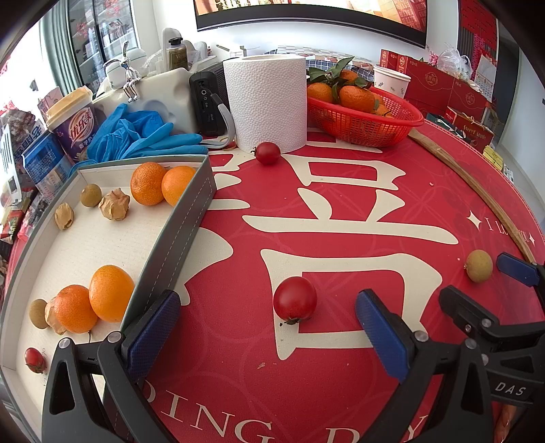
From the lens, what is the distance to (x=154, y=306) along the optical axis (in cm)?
8.8

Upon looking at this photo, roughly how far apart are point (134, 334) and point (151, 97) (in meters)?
0.25

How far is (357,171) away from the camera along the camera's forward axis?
181 millimetres

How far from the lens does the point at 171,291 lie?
0.340ft

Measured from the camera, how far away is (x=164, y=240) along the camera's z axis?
0.11 meters

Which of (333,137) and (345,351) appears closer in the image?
(345,351)

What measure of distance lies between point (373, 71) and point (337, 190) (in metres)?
1.54

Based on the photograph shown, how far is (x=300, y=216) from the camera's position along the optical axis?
15.1 centimetres

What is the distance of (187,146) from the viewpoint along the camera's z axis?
19.4 cm

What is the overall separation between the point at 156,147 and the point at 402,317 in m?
0.26

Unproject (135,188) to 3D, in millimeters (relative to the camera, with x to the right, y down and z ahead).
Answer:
(-109, -37, 145)

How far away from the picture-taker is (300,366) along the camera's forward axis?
92 mm

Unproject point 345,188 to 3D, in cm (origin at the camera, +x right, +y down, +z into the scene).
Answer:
(6.6, -3.8, 16.8)

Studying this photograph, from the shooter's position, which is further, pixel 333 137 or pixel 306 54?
pixel 306 54

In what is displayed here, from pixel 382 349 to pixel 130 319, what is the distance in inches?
4.58

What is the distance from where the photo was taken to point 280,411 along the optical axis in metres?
0.08

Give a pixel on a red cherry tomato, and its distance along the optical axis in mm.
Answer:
(295, 300), 95 mm

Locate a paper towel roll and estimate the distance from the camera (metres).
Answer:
(269, 102), 0.157 metres

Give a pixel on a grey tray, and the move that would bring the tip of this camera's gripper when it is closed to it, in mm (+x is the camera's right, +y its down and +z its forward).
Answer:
[191,211], offset (-51, -49, 3)

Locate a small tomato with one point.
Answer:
(34,360)

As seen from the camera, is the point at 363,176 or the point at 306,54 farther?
the point at 306,54

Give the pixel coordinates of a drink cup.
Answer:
[73, 123]
